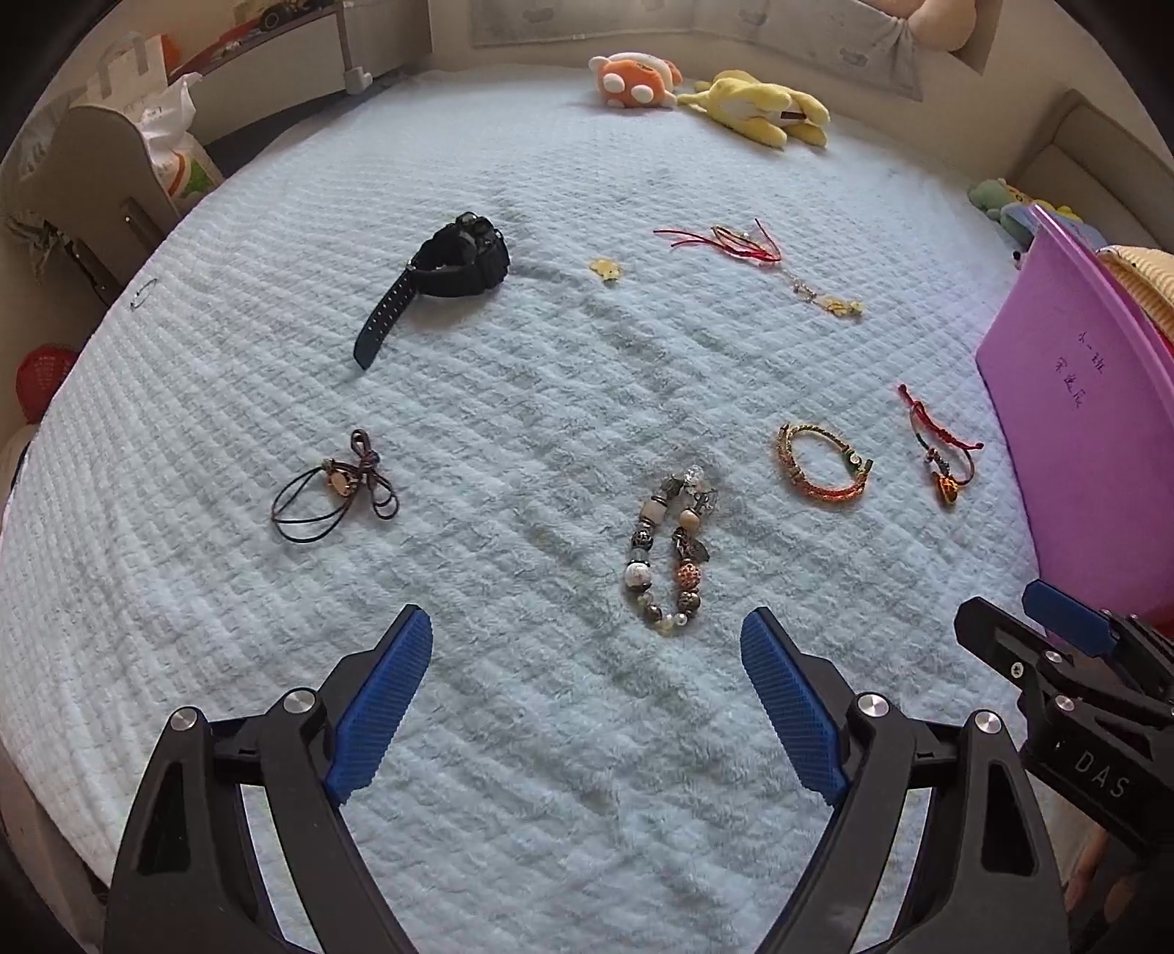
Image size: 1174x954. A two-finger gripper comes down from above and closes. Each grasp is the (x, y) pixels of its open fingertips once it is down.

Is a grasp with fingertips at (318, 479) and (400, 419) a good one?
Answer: Yes

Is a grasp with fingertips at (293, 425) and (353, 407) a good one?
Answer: No

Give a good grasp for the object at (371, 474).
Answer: [[340, 481], [377, 429]]

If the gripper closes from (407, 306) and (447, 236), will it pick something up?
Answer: Yes

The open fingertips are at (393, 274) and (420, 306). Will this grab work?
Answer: Yes

